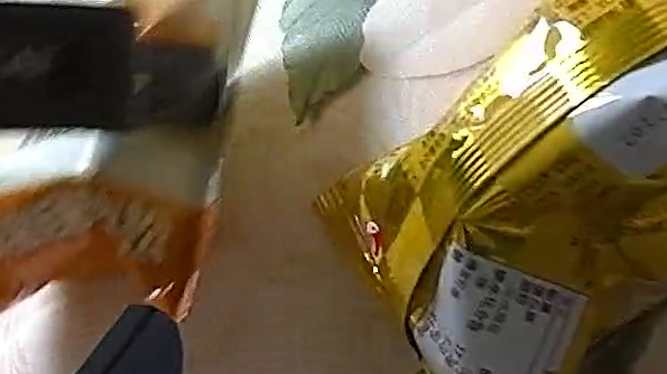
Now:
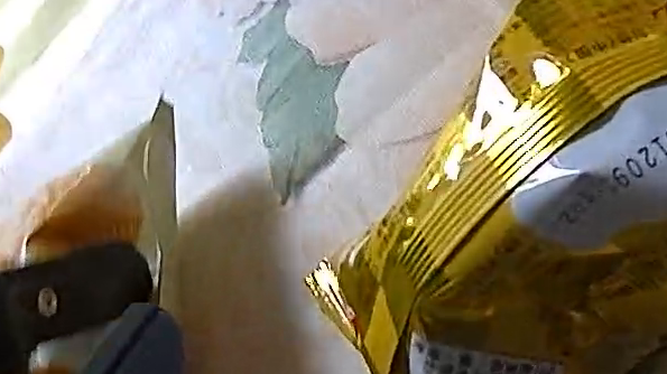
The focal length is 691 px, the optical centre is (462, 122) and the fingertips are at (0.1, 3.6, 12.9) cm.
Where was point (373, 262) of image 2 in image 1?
[413, 173]
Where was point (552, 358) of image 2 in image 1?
[576, 288]
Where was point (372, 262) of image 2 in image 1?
[412, 173]
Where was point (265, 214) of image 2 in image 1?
[279, 133]
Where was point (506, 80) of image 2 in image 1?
[574, 8]
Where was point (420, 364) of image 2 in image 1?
[454, 275]
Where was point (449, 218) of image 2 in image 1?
[507, 130]
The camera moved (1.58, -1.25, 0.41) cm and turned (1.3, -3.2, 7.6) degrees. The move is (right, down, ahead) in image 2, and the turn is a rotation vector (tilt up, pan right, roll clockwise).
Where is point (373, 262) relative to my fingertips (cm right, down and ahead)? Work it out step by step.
In image 1: (413, 173)
Lens distortion: small
Without the rotation = (413, 173) rotated by (-1.3, 3.2, -7.6) degrees = (460, 192)
Shift in x = 460 - 373 = 87 px
Pixels from centre = 460 - 462 = -2 px
Depth = (focal length * move right - pixels from centre * move ahead) / shift = (691 * 1.58 - (-2) * 0.41) / 87 = (1091.78 - (-0.82)) / 87 = 1092.6 / 87 = 12.6 cm
Right of the camera = (x - centre x) * depth / focal length = (373 - 462) * 12.6 / 691 = -1.6 cm
Down from the camera = (y - centre y) * depth / focal length = (262 - 122) * 12.6 / 691 = 2.6 cm
Offset = (right, down, depth) - fingertips = (-1.6, 2.6, 12.6) - (0.1, 3.6, 12.9) = (-1.7, -1.0, -0.3) cm
If I closed now, would that point be between the fingertips? maybe
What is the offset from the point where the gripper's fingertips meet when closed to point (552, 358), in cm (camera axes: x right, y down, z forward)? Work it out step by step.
In image 1: (576, 288)
Lens distortion: small
Without the rotation = (576, 288) rotated by (-1.3, 3.2, -7.6) degrees = (639, 287)
Shift in x = 639 - 552 = 87 px
Pixels from centre = 639 - 462 = 177 px
Depth = (focal length * move right - pixels from centre * move ahead) / shift = (691 * 1.58 - 177 * 0.41) / 87 = (1091.78 - 72.57) / 87 = 1019.21 / 87 = 11.7 cm
Right of the camera ≈ 1.6 cm
Down from the camera ≈ 4.2 cm
Offset = (right, down, depth) - fingertips = (1.6, 4.2, 11.7) - (0.1, 3.6, 12.9) = (1.5, 0.6, -1.2) cm
If I closed now, would that point be between the fingertips? yes
